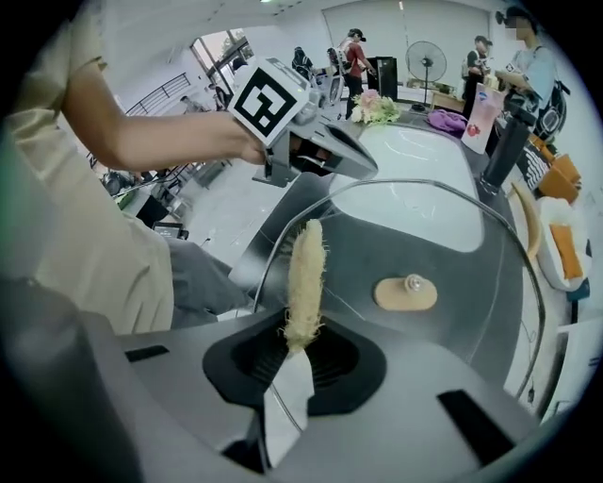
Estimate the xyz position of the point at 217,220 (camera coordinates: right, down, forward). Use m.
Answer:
(-1.093, -0.228, 1.654)

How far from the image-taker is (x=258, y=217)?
146.0 centimetres

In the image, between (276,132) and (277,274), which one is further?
(277,274)

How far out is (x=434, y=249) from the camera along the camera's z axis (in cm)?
15.3

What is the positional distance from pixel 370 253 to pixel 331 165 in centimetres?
12.6

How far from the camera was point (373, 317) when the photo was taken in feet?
0.471

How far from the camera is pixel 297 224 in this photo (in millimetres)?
242

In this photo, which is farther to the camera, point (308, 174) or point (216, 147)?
point (308, 174)

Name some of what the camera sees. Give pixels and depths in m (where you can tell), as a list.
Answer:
- knob (414, 281): 0.119 m
- scrubber (306, 278)

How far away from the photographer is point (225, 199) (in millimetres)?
1815

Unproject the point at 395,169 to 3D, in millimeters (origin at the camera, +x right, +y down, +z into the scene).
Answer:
(208, -154, 267)

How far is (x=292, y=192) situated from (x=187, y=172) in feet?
10.931

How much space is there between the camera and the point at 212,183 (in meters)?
2.197

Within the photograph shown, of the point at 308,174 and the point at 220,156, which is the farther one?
the point at 308,174

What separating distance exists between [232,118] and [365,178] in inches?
7.34

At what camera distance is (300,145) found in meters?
0.155

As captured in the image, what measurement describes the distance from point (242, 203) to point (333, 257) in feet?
5.645

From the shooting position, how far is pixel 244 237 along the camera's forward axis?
54.65 inches
